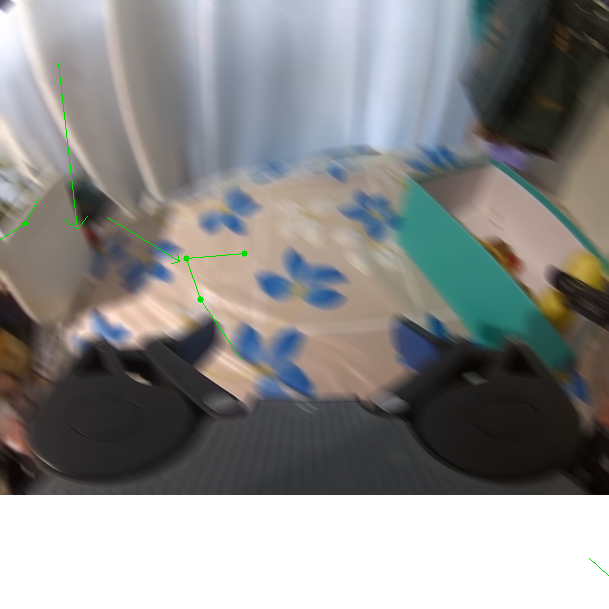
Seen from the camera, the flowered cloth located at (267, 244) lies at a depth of 419 mm.
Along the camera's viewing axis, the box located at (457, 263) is 299 mm out.
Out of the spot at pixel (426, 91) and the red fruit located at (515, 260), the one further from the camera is the spot at pixel (426, 91).
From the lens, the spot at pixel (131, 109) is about 368 mm away.
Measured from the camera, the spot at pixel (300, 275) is 378 mm away.
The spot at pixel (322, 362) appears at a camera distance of 297 mm.
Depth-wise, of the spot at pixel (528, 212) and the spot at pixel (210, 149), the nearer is the spot at pixel (528, 212).
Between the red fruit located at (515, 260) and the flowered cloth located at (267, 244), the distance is 378 mm.
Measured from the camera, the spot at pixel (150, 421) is 49 mm away.
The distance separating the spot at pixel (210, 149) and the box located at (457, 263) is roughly 472 mm.
